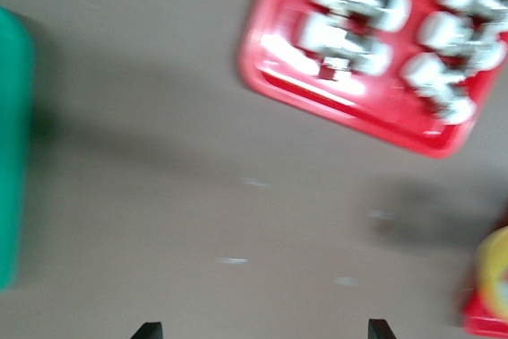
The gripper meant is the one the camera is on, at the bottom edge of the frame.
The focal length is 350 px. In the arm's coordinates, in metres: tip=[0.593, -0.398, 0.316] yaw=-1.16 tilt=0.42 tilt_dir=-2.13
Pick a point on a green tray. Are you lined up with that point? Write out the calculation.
Green tray: pixel (16, 52)
Where the gripper would land: (218, 143)
Gap right in the image ≈ -0.183 m
Gap up in the image ≈ 0.115 m
Image right, in the arm's axes = (cos(yaw), sin(yaw)) = (cos(-1.16), sin(-1.16)) = (0.399, -0.917)
Image up, in the arm's axes = (-sin(yaw), cos(yaw)) = (0.917, 0.399)
Move = gap right × image right + gap up × image up = -0.183 × (0.399, -0.917) + 0.115 × (0.917, 0.399) = (0.032, 0.214) m
Target = tip + move = (0.593, -0.398) + (0.032, 0.214) = (0.625, -0.184) m
Length of the move = √(0.032² + 0.214²) = 0.216 m
Lined up (within 0.02 m)? 0.216 ≥ 0.02, so no
